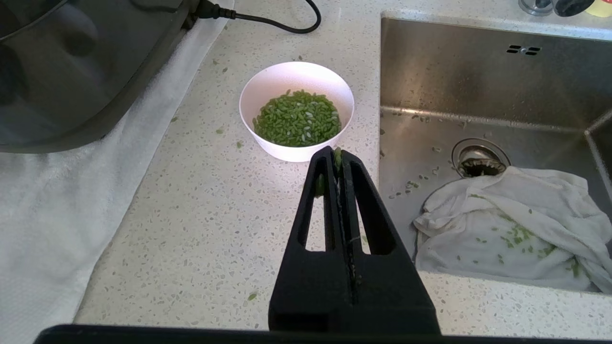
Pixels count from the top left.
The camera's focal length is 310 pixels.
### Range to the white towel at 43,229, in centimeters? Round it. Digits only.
31

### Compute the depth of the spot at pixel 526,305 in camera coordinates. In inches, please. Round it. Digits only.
11

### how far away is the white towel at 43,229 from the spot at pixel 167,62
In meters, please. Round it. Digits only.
0.25

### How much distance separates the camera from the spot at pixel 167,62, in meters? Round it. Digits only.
0.42

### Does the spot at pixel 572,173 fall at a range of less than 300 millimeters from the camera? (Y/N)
N

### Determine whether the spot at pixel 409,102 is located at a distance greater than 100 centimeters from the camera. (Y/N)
N

